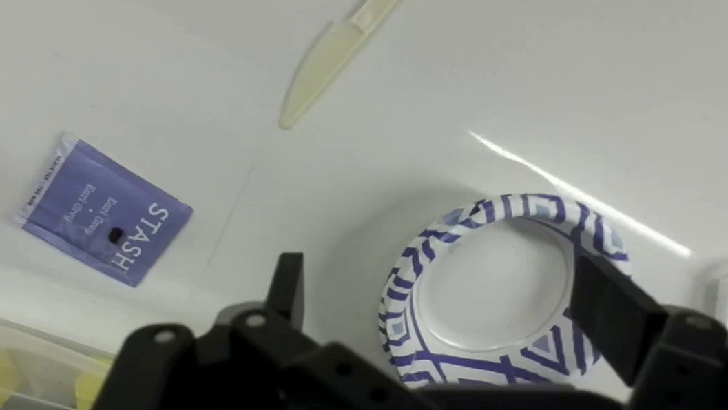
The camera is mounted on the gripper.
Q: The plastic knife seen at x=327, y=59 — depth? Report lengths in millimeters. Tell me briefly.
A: About 275 mm from the camera.
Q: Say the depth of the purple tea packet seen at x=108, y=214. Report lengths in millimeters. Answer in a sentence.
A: It's 287 mm away.
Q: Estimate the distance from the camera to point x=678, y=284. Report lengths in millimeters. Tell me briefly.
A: Depth: 353 mm.
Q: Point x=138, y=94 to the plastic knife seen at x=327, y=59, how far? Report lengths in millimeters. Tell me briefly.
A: 104 mm
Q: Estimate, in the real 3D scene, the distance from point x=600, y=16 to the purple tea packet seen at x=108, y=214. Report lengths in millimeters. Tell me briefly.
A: 297 mm or so.
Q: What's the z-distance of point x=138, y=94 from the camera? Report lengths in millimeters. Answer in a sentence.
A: Its depth is about 269 mm.
